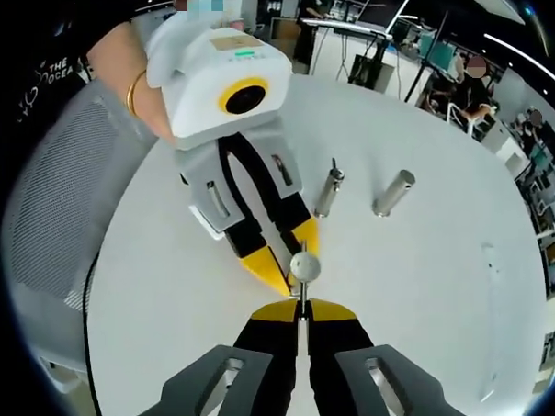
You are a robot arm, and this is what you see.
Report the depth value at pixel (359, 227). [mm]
The camera is 199 mm from pixel (359, 227).
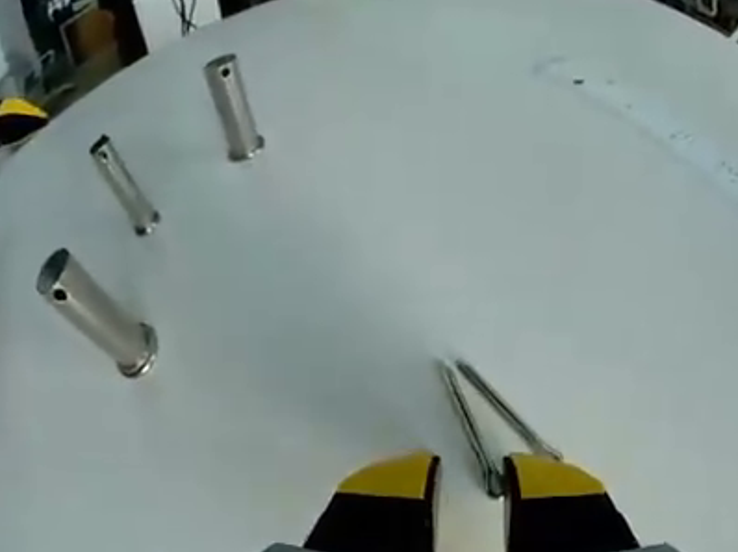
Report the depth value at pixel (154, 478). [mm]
The camera is 129 mm from pixel (154, 478).
